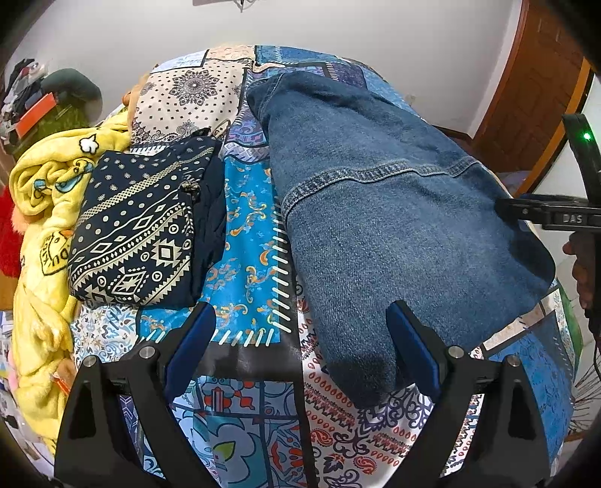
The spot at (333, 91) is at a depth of 19.3 centimetres.
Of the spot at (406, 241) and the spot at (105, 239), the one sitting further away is the spot at (105, 239).
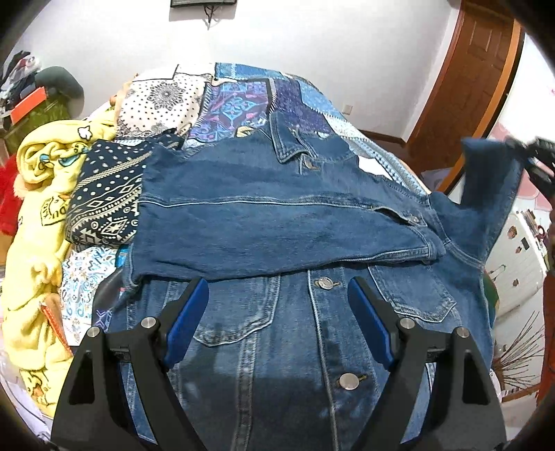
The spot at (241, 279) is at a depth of 19.9 centimetres.
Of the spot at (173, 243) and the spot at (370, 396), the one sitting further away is the spot at (173, 243).
